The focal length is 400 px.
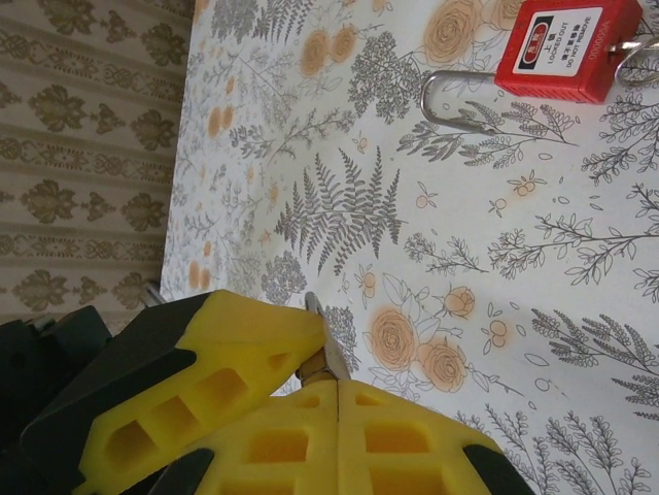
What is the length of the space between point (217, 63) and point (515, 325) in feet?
1.62

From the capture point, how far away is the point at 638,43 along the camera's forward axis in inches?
6.39

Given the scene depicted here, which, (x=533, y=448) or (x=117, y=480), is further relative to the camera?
(x=533, y=448)

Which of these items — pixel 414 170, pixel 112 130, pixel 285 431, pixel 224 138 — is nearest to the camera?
pixel 285 431

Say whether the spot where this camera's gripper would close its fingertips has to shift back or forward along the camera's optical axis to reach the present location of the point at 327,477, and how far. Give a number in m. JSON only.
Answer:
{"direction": "back", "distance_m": 0.037}

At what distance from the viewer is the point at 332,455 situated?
6.1cm

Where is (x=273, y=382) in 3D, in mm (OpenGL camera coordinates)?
(-15, -35, -103)

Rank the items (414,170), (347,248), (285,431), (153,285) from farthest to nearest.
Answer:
(153,285)
(347,248)
(414,170)
(285,431)

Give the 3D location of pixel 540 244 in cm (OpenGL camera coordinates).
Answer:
(10.0, 0.1, -19.2)

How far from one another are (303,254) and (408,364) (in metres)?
0.14

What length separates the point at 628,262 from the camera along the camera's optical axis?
0.538 feet

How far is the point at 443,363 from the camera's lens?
0.757 ft

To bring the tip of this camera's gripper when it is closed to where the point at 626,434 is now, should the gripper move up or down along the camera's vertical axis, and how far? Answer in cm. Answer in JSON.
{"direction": "down", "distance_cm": 4.0}

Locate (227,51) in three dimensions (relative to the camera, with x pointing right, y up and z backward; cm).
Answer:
(-13.3, 24.6, -50.2)

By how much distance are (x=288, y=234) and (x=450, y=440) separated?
31.1cm

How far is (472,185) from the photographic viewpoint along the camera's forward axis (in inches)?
8.78

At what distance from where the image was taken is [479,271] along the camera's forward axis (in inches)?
8.53

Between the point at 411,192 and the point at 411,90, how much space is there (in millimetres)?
68

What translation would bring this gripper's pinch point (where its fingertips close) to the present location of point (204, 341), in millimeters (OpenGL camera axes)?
(-32, 13, -3)

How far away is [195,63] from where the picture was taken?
0.59 metres

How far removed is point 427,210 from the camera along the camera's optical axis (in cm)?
24.6

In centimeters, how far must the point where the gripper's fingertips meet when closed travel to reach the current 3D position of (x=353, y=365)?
20.4

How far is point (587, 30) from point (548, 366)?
0.479ft

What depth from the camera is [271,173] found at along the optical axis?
396mm

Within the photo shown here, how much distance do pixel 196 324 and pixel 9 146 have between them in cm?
65.8

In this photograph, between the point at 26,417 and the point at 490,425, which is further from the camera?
the point at 490,425

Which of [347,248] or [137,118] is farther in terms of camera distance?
[137,118]
